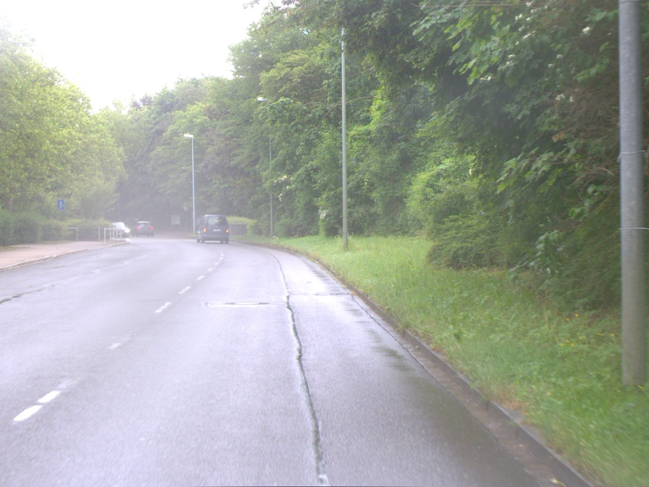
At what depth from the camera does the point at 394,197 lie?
2359 inches

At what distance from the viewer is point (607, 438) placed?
8054mm

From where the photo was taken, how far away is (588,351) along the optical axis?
40.3 feet

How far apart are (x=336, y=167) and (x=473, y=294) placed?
191ft

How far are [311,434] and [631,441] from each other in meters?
2.58

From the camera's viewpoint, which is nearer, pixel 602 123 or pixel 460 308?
pixel 602 123

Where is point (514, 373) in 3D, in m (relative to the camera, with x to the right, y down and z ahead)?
(1.57, 1.06, 11.49)

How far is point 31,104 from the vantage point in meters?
60.0

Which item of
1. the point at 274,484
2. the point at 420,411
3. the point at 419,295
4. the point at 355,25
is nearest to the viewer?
the point at 274,484

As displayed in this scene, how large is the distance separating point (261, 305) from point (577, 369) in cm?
1236

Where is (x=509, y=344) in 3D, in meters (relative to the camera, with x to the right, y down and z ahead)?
(1.73, 0.94, 13.06)

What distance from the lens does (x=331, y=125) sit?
7298 centimetres

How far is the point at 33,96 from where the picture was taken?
202 ft

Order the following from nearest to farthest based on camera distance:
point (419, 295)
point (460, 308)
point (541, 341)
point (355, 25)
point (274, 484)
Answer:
point (274, 484) → point (541, 341) → point (460, 308) → point (355, 25) → point (419, 295)

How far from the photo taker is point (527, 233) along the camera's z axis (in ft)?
79.6

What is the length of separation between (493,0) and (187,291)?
13972 mm

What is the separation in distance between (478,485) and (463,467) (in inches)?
24.2

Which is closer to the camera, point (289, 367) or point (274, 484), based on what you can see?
point (274, 484)

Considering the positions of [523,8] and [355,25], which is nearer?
[523,8]

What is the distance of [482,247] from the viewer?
27.9 metres

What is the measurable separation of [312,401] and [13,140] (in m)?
54.1

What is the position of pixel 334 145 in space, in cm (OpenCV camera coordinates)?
(51, -476, 6766)

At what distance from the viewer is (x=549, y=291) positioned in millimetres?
19682
